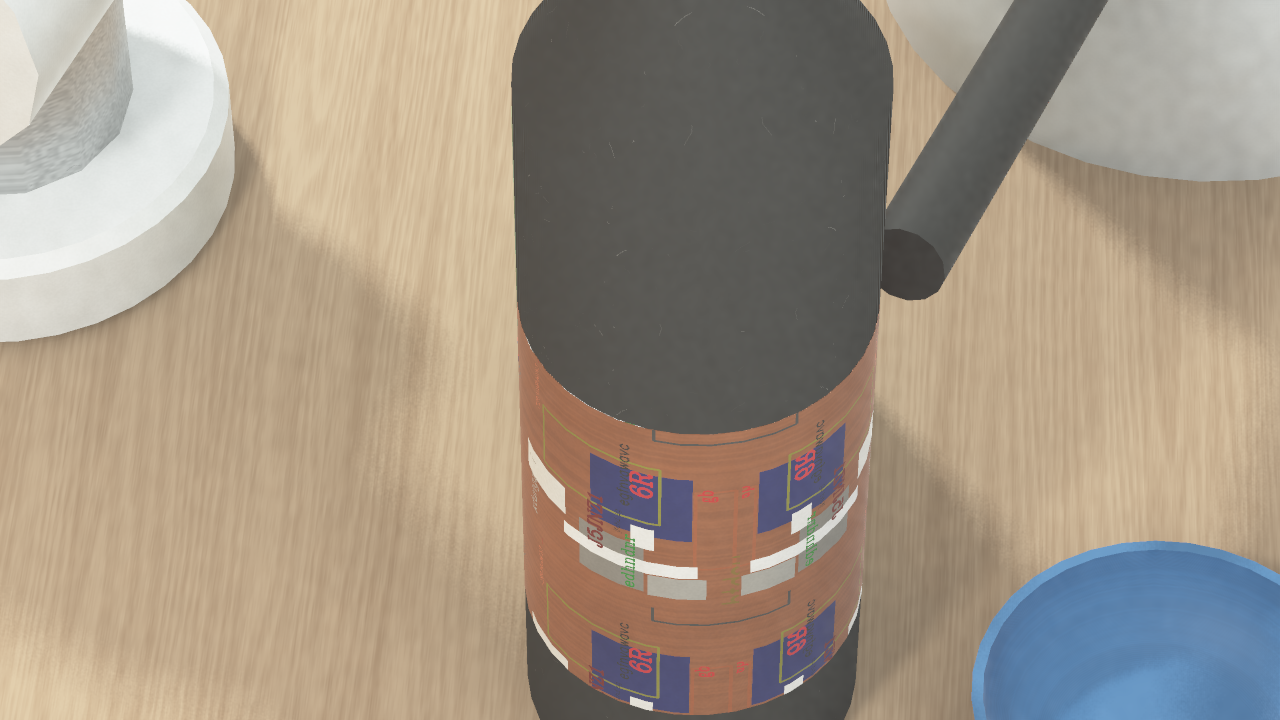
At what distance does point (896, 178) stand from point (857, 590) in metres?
0.196

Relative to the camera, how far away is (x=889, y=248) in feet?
3.871

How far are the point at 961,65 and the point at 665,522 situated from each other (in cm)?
28.6

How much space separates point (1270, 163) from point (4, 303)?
0.366 m

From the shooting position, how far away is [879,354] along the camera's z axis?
1338 millimetres

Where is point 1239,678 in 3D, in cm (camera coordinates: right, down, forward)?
(15.9, 8.5, 126.0)

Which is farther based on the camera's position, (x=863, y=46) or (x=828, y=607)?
(x=828, y=607)

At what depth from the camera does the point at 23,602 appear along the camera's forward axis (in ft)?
4.206

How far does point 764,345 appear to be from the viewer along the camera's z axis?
1.100 meters

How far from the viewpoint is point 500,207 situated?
1.373 metres

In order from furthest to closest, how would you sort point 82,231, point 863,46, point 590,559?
point 82,231, point 590,559, point 863,46

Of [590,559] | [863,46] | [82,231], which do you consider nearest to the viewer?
[863,46]

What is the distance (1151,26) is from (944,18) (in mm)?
76

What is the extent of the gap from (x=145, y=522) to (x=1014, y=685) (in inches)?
9.57

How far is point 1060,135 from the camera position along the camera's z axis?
1381 millimetres

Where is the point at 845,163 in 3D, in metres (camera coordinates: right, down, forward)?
(0.046, -0.044, 1.070)

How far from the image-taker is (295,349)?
4.392 ft

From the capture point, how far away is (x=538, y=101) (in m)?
1.075

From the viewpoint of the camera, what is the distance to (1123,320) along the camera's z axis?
1346 millimetres

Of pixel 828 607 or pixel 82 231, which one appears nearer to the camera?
pixel 828 607

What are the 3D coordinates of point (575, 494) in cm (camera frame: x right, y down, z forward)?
(-1.6, 3.3, 115.8)

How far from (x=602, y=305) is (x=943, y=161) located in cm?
13.8
